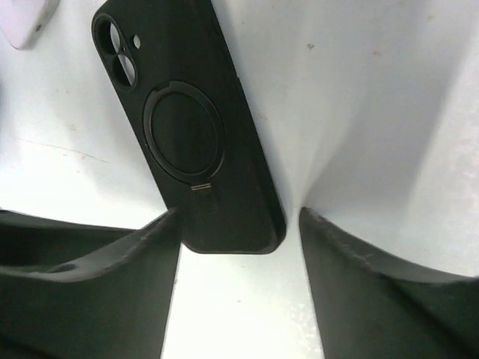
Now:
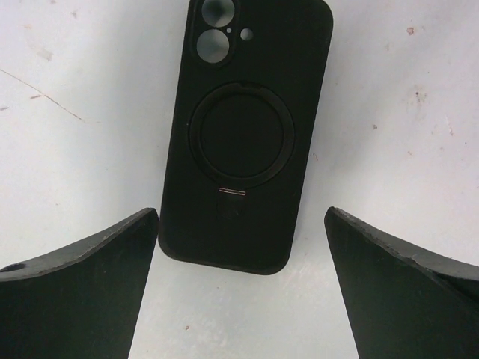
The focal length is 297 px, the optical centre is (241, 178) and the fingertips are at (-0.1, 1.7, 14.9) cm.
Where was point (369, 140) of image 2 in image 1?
[309, 63]
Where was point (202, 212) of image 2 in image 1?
[192, 211]
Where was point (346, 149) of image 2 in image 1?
[289, 92]
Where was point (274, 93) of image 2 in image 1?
[183, 81]
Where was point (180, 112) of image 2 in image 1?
[138, 137]
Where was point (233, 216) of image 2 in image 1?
[213, 207]
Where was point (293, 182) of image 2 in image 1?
[242, 157]
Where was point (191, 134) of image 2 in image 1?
[153, 151]
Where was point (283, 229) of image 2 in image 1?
[257, 207]
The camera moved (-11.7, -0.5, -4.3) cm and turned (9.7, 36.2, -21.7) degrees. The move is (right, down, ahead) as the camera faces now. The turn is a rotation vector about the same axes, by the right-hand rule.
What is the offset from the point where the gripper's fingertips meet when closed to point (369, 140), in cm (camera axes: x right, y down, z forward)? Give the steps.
In image 1: (309, 63)
Lens distortion: small
Without the rotation = (309, 63) rotated by (-9.7, -36.2, 21.7) degrees = (148, 113)
Shift in x = 148 − 369 = -221 px
Pixels from centre = 148 − 241 = -93 px
Depth = (focal length × move right − pixels from centre × move ahead) / shift = (297 × (-11.7) − (-93) × (-4.3)) / (-221) = (-3474.9 − 399.9) / (-221) = -3874.8 / (-221) = 17.5 cm
Right of the camera = (x − centre x) × depth / focal length = (369 − 241) × 17.5 / 297 = 7.5 cm
Down from the camera = (y − centre y) × depth / focal length = (140 − 178) × 17.5 / 297 = -2.2 cm
Offset = (right, down, depth) − fingertips = (7.5, -2.2, 17.5) − (-0.1, 1.7, 14.9) = (7.6, -3.9, 2.6) cm
Between the fingers? no
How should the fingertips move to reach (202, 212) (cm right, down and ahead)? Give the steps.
In image 1: (192, 211)
Lens distortion: small
Without the rotation = (192, 211) rotated by (-9.7, -36.2, 21.7) degrees = (-92, 212)
Shift in x = -92 − 202 = -294 px
Pixels from centre = -92 − 241 = -333 px
Depth = (focal length × move right − pixels from centre × move ahead) / shift = (297 × (-11.7) − (-333) × (-4.3)) / (-294) = (-3474.9 − 1431.9) / (-294) = -4906.8 / (-294) = 16.7 cm
Right of the camera = (x − centre x) × depth / focal length = (202 − 241) × 16.7 / 297 = -2.2 cm
Down from the camera = (y − centre y) × depth / focal length = (212 − 178) × 16.7 / 297 = 1.9 cm
Offset = (right, down, depth) − fingertips = (-2.2, 1.9, 16.7) − (-0.1, 1.7, 14.9) = (-2.1, 0.2, 1.8) cm
Between the fingers? maybe
